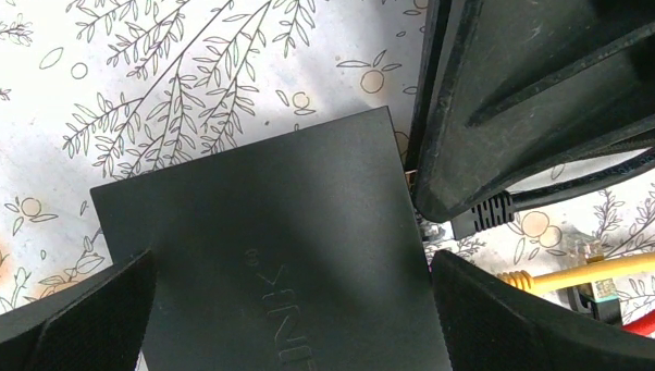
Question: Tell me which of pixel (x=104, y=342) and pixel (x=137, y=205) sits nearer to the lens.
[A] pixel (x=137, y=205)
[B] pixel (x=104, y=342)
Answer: [B] pixel (x=104, y=342)

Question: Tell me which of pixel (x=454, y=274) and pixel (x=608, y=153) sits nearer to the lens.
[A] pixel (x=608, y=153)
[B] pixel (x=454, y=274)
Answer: [B] pixel (x=454, y=274)

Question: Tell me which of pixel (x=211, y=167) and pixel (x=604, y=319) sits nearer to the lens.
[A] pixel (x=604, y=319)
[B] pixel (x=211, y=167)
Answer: [B] pixel (x=211, y=167)

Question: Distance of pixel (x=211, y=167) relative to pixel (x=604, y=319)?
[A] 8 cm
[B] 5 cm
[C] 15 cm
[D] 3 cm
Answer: [C] 15 cm

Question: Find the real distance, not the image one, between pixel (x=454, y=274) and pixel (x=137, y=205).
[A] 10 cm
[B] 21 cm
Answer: [A] 10 cm

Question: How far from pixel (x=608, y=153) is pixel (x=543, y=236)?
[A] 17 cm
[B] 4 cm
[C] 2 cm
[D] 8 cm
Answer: [B] 4 cm

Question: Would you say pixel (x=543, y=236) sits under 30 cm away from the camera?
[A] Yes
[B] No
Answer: [A] Yes

